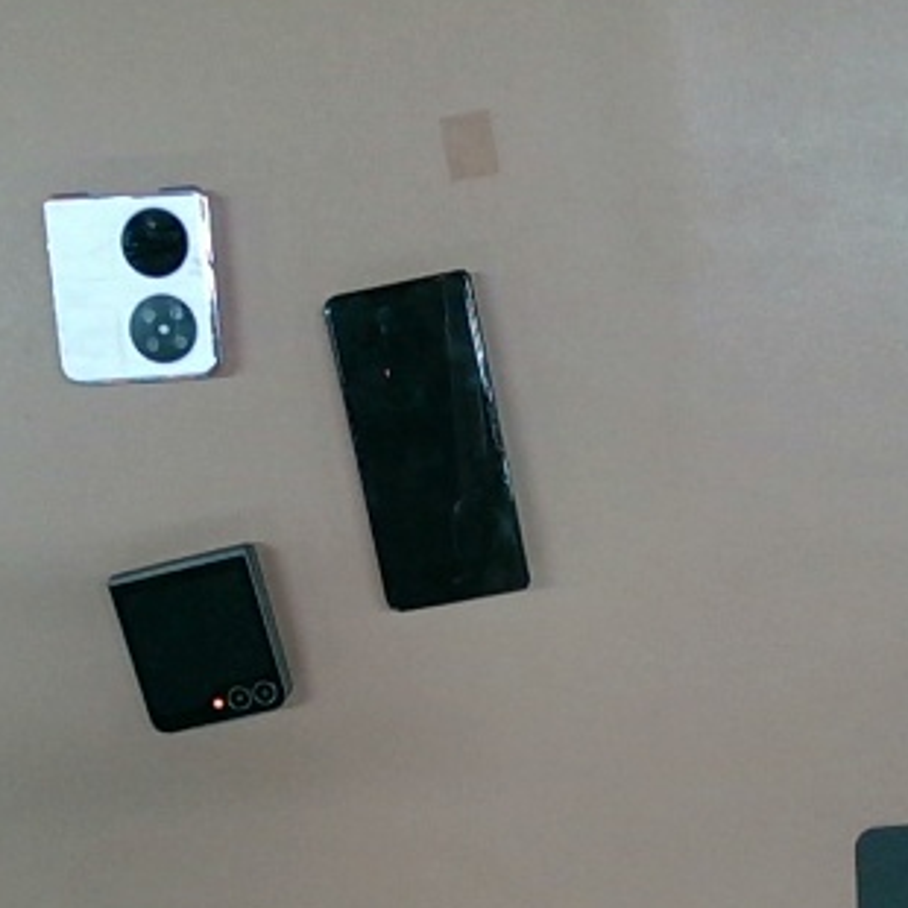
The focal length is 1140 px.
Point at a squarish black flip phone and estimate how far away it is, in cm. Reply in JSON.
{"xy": [203, 639], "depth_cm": 55.8}
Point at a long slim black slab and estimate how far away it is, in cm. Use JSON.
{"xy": [426, 437], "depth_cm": 54.9}
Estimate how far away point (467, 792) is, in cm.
58.4
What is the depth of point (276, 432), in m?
0.556
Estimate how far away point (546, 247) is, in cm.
54.0
